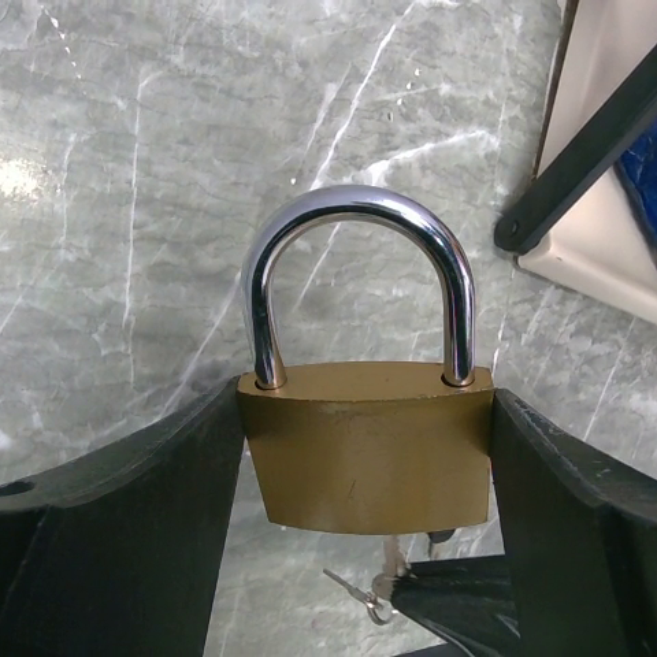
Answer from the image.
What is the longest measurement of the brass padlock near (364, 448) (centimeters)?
9 centimeters
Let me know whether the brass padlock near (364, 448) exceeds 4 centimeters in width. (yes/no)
Yes
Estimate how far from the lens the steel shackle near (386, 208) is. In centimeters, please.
12 centimeters
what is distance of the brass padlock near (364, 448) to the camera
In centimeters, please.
13 centimeters
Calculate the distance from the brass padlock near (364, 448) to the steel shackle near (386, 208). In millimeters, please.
58 millimeters
